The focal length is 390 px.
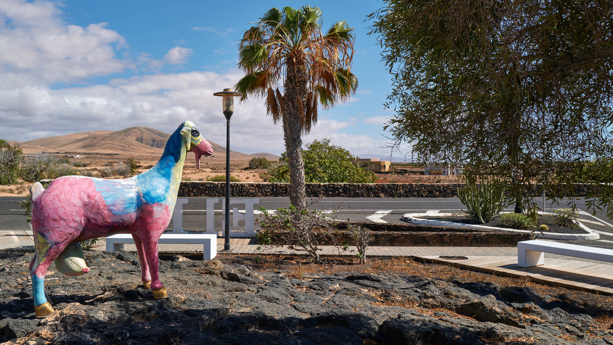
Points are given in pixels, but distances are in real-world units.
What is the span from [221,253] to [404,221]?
7947mm

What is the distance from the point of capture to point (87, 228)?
13.2 ft

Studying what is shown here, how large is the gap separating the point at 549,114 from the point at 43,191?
4797 mm

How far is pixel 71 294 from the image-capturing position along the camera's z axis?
474 centimetres

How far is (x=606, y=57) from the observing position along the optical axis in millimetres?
2904

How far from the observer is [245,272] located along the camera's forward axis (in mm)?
6082

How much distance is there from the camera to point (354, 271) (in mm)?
6719

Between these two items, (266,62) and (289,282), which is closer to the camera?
(289,282)

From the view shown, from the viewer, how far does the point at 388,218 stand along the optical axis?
1518 cm

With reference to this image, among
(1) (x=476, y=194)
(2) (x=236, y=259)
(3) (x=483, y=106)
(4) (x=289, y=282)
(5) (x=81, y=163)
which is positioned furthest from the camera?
(5) (x=81, y=163)

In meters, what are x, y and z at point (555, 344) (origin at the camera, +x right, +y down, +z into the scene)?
(2.23, 1.54, 3.46)

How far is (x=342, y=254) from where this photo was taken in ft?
26.2

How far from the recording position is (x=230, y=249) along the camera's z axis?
870 centimetres

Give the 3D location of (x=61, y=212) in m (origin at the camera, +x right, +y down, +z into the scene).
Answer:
(-2.44, 0.40, 3.85)

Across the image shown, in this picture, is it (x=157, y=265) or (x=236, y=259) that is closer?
(x=157, y=265)

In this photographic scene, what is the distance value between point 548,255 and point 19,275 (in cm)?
1025

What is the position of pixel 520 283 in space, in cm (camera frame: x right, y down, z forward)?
(344, 178, 621)

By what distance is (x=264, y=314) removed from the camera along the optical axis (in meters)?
3.93

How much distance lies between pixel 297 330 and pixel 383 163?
5457cm

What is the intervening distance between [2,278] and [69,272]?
99.0 inches

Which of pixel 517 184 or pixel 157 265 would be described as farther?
pixel 157 265

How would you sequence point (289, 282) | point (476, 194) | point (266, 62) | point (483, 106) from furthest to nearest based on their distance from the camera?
point (266, 62) > point (289, 282) > point (476, 194) > point (483, 106)

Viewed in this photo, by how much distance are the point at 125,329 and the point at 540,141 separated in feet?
13.0
